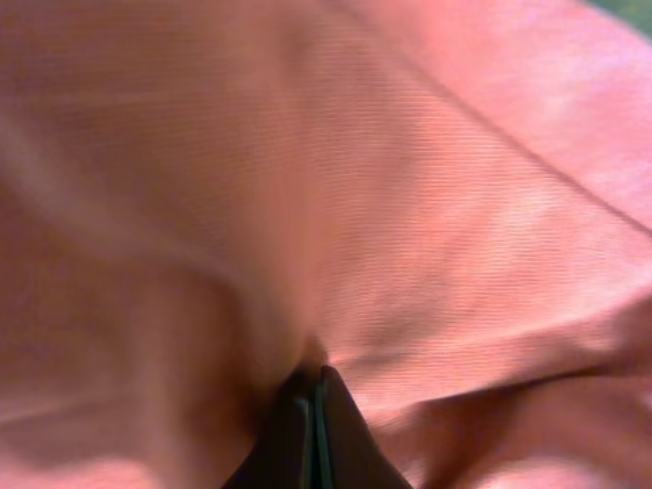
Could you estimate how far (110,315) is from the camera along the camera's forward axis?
90 millimetres

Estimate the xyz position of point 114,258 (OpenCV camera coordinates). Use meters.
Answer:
(-0.044, 0.003, 0.089)

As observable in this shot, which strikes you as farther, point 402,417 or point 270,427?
point 402,417

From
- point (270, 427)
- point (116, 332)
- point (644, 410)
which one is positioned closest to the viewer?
point (270, 427)

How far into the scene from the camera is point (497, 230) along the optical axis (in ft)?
0.345

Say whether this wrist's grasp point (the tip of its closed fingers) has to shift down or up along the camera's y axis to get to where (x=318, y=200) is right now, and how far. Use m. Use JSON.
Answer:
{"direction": "up", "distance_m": 0.044}

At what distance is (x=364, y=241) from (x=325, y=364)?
0.029 meters

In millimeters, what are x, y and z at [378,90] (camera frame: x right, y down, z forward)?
(11, -33, 93)

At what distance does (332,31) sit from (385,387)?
80 millimetres

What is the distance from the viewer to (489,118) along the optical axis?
10.2 centimetres

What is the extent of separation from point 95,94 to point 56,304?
0.043 m

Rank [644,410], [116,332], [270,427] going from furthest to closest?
[644,410], [116,332], [270,427]

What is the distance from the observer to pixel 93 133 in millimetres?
83

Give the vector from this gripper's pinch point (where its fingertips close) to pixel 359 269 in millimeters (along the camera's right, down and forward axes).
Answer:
(11, -29, 3)

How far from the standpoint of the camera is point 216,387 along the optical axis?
9.7 cm

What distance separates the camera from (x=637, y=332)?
0.123 metres

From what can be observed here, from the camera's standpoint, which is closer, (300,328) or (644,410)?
(300,328)

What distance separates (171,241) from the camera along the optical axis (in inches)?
3.52

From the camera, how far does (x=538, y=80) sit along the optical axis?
0.333 ft

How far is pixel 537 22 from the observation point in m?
0.098

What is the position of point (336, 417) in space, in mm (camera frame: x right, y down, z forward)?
(2, 28, 70)

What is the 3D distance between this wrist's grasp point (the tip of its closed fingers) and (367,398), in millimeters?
17

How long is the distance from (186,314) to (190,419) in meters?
0.024

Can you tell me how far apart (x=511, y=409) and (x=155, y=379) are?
3.57 inches

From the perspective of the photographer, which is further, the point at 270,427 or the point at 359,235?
the point at 359,235

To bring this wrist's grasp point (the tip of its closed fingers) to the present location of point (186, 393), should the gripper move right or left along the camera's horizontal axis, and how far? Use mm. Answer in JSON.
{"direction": "left", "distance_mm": 27}

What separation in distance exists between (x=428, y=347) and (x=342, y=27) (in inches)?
2.89
